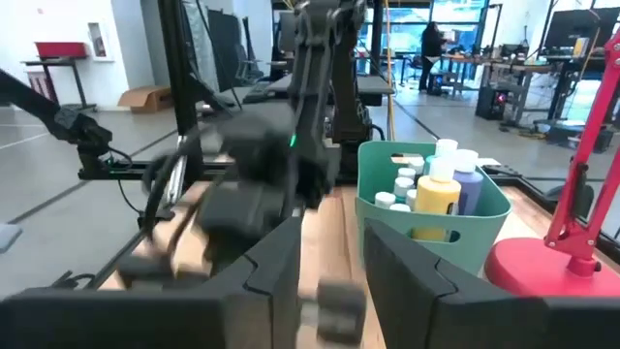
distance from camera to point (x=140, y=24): 5.04 meters
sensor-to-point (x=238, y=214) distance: 0.20 meters
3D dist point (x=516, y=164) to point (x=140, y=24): 5.64 meters
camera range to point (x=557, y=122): 3.67 meters
